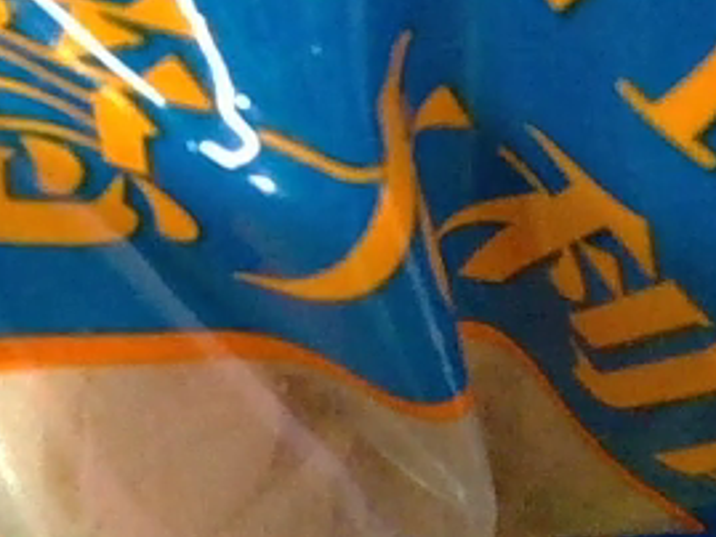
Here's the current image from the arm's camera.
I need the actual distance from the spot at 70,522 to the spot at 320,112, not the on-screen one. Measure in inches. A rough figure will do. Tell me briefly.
Roughly 1 inch.
